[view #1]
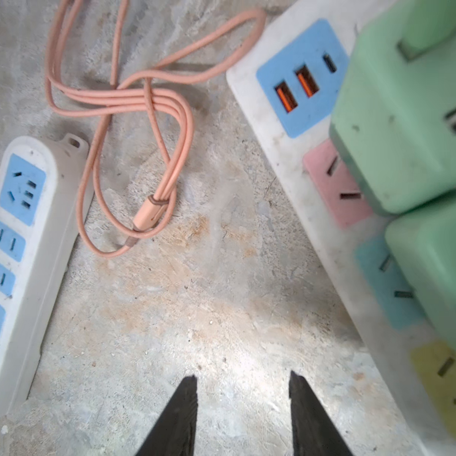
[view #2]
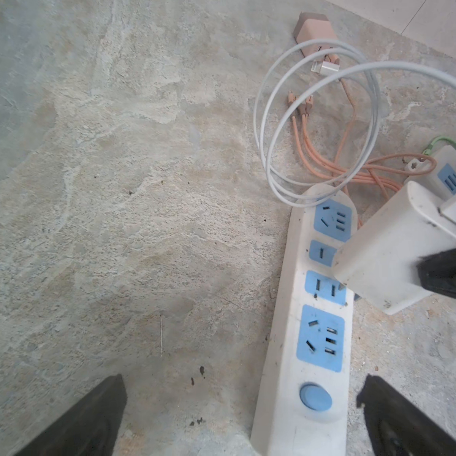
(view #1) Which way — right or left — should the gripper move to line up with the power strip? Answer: left
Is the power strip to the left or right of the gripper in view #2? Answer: right
